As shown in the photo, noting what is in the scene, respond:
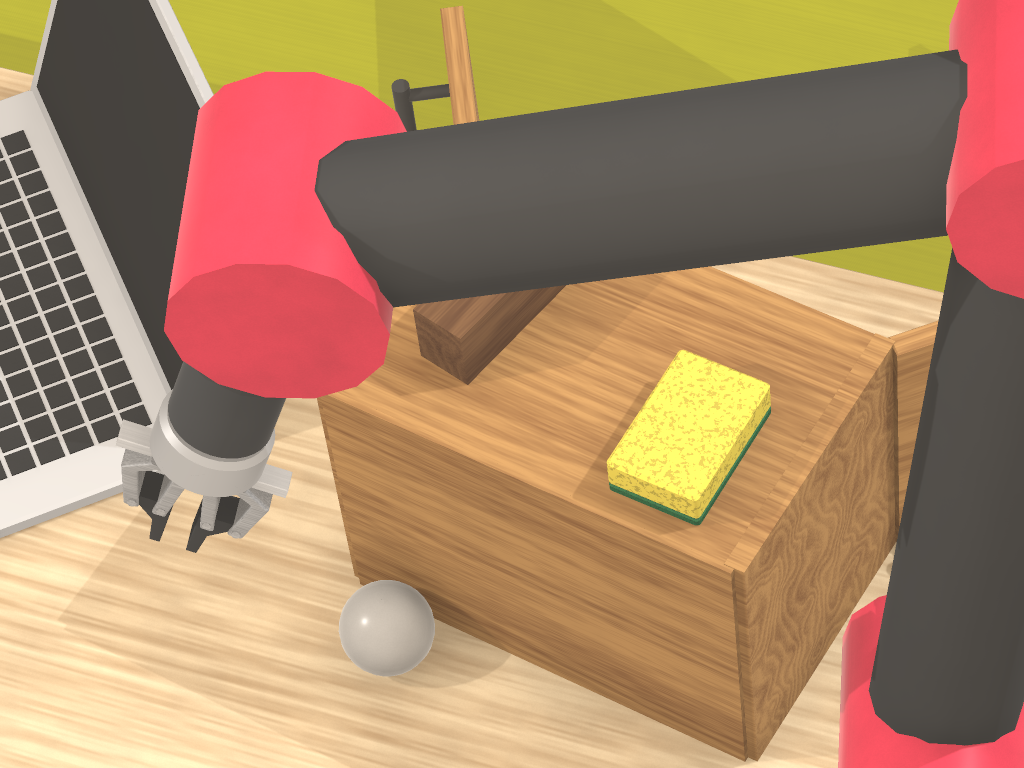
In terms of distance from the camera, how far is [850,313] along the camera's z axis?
8.141ft

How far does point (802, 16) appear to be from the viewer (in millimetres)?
2635

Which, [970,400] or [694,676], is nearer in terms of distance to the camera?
[970,400]

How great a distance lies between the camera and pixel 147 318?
2489mm

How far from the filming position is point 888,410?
2259 millimetres

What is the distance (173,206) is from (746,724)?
0.48 m

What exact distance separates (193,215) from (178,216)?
0.63 m

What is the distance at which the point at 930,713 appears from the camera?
6.547 ft

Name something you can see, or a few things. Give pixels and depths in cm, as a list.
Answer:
- ball (386, 628): 231.0 cm

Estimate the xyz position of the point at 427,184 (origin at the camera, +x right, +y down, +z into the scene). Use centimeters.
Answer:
(-3.7, -8.8, 175.9)

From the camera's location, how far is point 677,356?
219.3cm

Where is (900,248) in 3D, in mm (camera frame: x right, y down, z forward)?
(274, -96, 2799)

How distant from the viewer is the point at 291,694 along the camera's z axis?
2351 mm

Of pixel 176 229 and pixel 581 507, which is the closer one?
pixel 581 507

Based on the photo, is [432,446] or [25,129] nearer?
[432,446]

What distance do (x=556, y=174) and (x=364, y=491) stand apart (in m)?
0.59

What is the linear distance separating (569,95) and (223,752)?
0.66 metres

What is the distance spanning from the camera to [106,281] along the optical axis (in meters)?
2.53
